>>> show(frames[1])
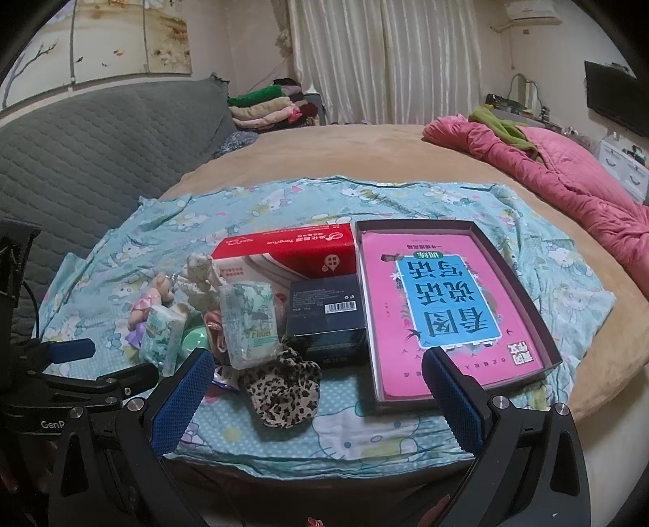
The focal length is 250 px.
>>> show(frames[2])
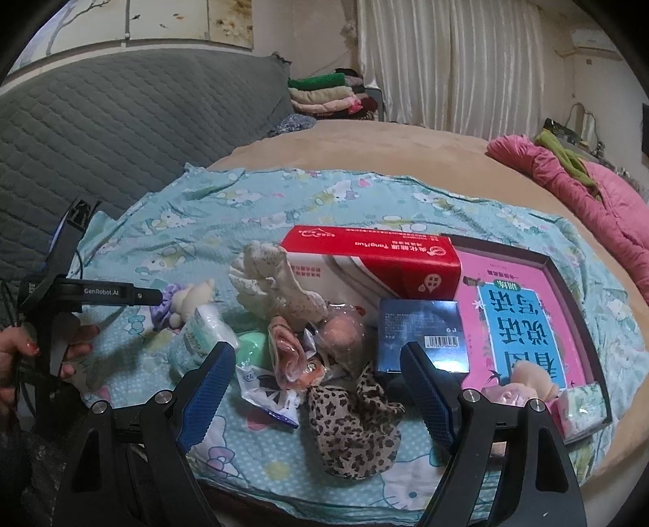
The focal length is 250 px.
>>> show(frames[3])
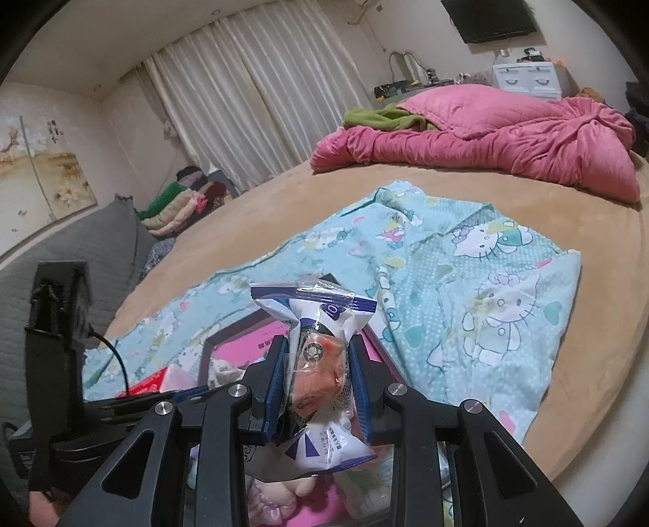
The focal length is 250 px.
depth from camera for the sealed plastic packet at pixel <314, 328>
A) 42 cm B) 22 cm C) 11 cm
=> C
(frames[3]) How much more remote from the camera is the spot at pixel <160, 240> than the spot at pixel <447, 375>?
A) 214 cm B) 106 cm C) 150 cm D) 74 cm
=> C
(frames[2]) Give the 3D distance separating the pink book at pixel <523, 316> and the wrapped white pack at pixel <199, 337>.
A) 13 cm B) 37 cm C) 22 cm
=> B
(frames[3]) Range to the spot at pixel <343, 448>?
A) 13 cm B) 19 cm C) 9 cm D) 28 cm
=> C
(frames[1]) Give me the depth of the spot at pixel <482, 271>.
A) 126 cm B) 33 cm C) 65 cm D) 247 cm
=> B
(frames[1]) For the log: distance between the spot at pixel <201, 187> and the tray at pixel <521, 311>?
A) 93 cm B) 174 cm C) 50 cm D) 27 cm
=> A
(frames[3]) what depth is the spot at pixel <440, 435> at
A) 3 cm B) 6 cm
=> B
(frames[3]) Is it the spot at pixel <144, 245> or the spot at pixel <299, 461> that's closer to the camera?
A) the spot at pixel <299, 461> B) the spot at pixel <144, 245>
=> A
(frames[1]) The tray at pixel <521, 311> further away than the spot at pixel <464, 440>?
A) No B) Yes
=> B
